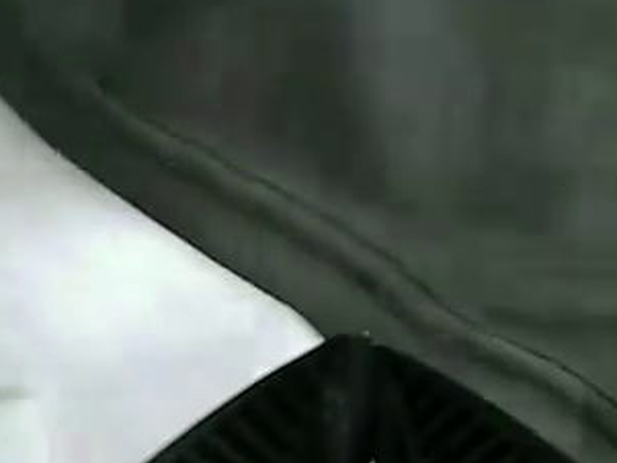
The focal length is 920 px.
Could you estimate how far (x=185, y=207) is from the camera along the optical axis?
0.531 ft

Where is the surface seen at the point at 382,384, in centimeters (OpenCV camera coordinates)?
(1.0, 2.0, 12.1)

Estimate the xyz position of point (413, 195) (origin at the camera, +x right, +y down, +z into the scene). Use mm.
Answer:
(18, -6, 161)

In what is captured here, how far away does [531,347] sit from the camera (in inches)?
6.94

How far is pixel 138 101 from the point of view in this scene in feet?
0.496

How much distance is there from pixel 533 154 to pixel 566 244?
21 mm

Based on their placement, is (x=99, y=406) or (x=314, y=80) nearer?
(x=314, y=80)

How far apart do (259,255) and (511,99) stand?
5.2cm

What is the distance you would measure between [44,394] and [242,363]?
0.125ft

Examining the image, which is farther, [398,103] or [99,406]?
[99,406]

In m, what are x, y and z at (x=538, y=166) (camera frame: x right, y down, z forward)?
(0.040, -0.011, 0.159)

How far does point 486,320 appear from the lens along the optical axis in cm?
17.3

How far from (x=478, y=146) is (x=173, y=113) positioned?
5.1cm

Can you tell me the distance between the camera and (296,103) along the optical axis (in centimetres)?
15.1

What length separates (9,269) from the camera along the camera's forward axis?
16.9 cm

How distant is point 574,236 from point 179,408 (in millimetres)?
86

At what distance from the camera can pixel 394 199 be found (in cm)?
16.1

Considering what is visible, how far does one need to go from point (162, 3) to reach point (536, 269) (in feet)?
0.266

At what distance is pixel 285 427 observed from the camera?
0.366 ft

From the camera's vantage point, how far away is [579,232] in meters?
0.166
